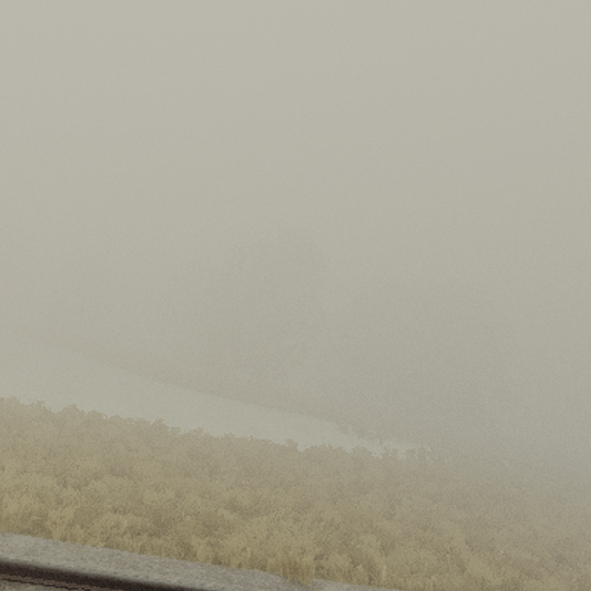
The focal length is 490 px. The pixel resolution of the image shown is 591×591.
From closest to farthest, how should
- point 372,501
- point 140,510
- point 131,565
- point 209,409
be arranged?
point 131,565, point 140,510, point 372,501, point 209,409

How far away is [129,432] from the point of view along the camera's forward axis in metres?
17.6

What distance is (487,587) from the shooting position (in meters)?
12.0

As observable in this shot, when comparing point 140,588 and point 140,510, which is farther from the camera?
point 140,510

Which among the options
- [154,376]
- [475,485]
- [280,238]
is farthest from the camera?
[280,238]

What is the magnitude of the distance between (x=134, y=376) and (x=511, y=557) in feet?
109

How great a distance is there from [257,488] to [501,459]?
3065 cm

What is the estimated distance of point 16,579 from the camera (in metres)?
6.00

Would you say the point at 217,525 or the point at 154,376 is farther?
the point at 154,376

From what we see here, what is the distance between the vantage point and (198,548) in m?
9.21

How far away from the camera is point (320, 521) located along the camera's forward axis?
13.6 metres

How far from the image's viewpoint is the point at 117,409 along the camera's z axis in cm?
2636

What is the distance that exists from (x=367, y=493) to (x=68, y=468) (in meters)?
9.97

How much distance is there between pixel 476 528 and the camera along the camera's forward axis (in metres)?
16.2

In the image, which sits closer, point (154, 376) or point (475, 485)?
point (475, 485)
